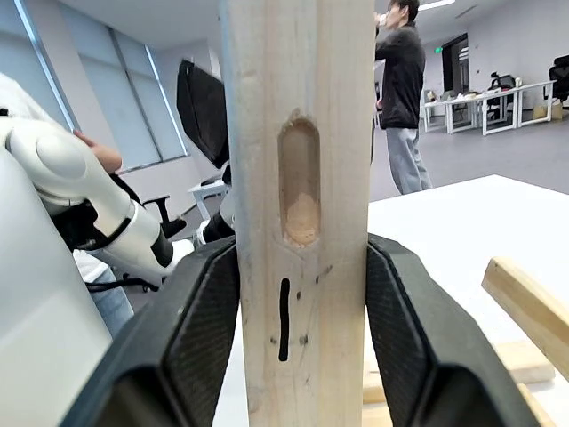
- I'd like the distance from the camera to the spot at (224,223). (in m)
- 0.343 m
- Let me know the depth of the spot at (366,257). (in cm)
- 8.1 cm
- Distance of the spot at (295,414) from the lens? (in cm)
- 9.4 cm
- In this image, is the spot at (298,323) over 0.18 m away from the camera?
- no
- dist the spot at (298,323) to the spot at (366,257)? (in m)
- 0.030 m
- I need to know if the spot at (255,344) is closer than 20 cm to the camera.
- yes
